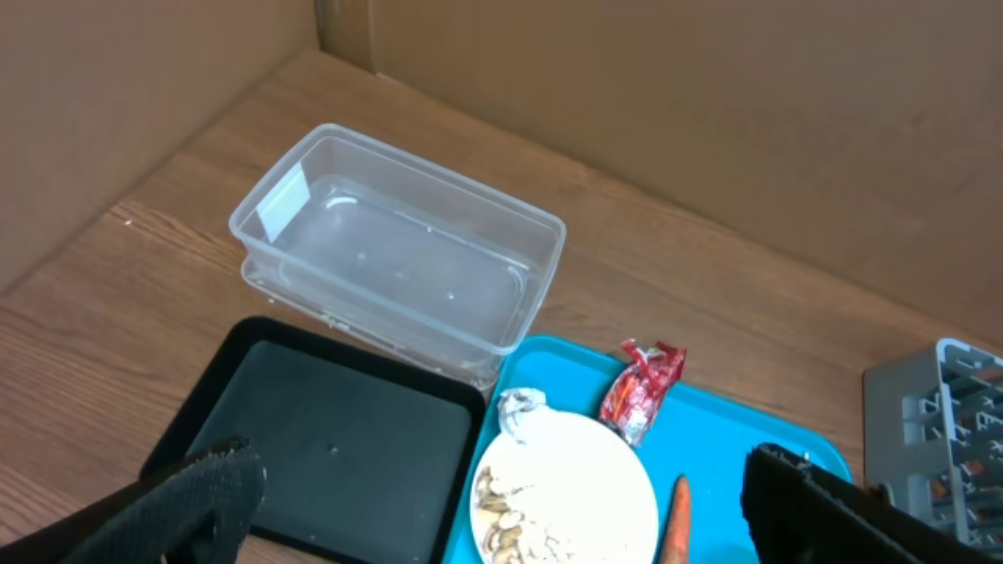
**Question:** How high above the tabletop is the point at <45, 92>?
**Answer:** 0.148 metres

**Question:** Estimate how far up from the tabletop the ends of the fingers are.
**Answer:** 0.433 metres

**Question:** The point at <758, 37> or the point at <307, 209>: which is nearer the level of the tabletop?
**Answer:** the point at <307, 209>

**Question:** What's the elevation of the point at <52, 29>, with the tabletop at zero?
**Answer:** 0.192 metres

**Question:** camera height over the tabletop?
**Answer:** 0.530 metres

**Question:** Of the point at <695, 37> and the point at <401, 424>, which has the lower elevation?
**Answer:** the point at <401, 424>

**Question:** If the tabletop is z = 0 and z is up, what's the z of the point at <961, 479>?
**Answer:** 0.100 metres

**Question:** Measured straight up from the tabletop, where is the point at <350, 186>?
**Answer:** 0.021 metres

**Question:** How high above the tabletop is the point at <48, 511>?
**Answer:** 0.000 metres

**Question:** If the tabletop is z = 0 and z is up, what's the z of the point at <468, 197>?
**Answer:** 0.082 metres

